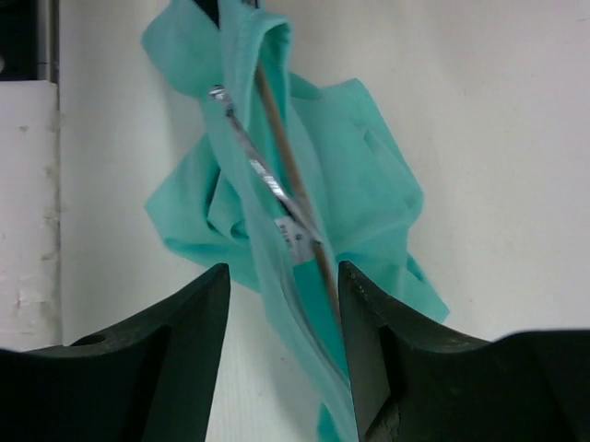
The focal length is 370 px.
Seen from the camera, the point at <76, 74> lies at a depth of 0.342 meters.
Of the point at <506, 276> and the t-shirt at <369, 194>, the one sitting further away is the point at <506, 276>.
From the viewpoint of this photo, the point at <464, 321> is 0.353 meters away.
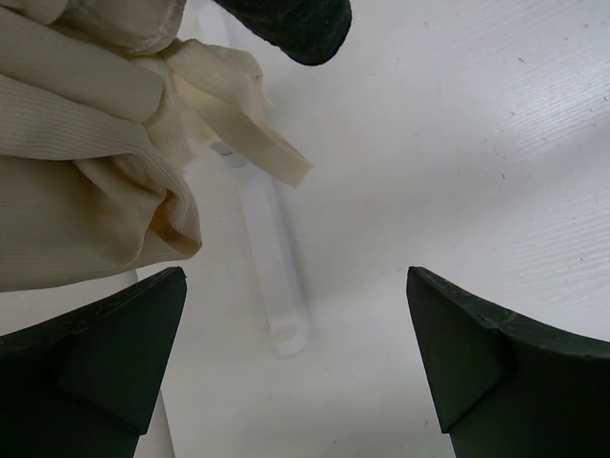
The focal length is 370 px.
Seen from the camera, the hanging beige ribbed garment at <86, 181> lies at a depth of 0.102 meters.
Of the point at <360, 68> and the point at <591, 122>, the one sitting further away is the point at <360, 68>.
From the viewpoint of this photo, the point at <425, 387> is 0.282 meters away.
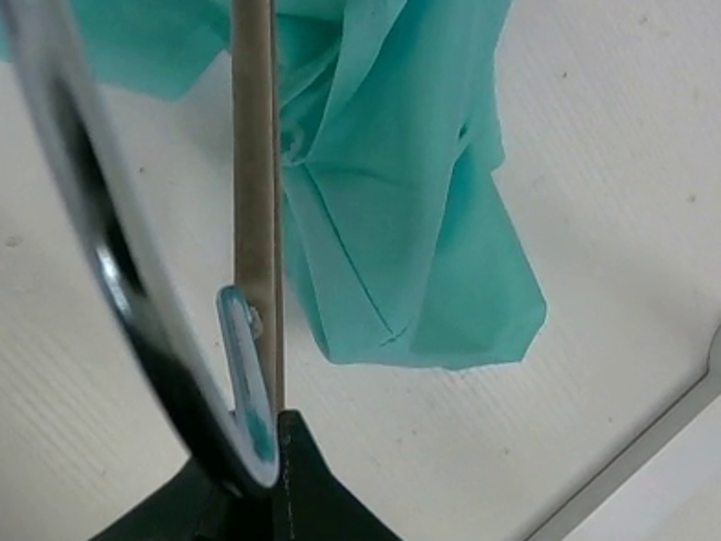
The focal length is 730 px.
Seen from the camera, the point at <661, 300> lies at a depth of 0.363 meters.
From the viewpoint of this photo, the point at <109, 402> is 0.302 meters away.
